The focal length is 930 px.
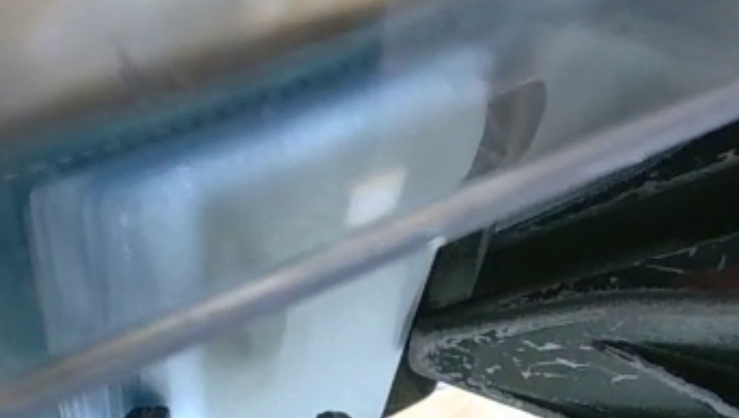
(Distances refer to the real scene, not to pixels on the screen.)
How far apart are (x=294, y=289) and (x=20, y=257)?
0.144 ft

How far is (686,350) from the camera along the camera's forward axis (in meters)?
0.146

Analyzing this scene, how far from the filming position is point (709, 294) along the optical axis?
0.132 m

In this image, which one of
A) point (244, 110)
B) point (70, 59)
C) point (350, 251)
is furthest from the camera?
point (350, 251)

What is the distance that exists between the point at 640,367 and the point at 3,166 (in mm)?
99

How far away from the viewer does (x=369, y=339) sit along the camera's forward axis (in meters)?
0.165

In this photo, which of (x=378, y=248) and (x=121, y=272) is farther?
(x=378, y=248)

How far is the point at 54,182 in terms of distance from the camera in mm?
112

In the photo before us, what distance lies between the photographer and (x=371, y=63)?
0.430 ft

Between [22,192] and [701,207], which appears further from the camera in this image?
[701,207]

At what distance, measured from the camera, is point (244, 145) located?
0.125m

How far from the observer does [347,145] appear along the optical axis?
136 mm

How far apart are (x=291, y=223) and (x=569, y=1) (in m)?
0.053

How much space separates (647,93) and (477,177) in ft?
0.113

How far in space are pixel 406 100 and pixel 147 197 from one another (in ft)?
0.133

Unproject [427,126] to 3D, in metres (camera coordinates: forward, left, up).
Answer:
(0.142, -0.008, 0.012)

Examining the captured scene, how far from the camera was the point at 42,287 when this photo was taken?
0.399ft

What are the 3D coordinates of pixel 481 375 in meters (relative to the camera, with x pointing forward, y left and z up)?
(0.163, -0.019, -0.029)

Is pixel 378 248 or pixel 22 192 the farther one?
pixel 378 248

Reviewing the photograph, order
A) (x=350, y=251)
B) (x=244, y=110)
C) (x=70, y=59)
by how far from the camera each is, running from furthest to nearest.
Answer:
(x=350, y=251) → (x=244, y=110) → (x=70, y=59)

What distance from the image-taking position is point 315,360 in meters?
0.161

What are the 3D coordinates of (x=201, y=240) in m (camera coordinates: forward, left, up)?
(0.131, 0.024, -0.004)

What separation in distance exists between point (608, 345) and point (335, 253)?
4.5cm
